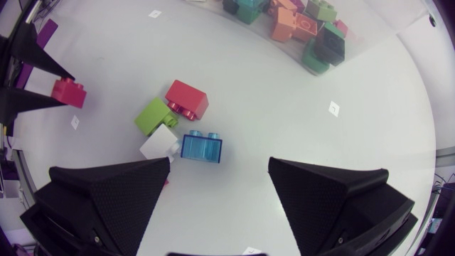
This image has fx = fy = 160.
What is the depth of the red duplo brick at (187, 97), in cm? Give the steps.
Real size ≈ 2.6 cm
Opposite edges: (180, 113), (193, 87)
Size in pixels = √((193 - 180)² + (113 - 87)²) = 29 px
Depth = focal length × real size / size in pixels = 160 × 2.6 / 29 = 14.3 cm
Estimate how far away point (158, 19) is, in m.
0.189
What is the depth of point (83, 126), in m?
0.159
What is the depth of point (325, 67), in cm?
14.5
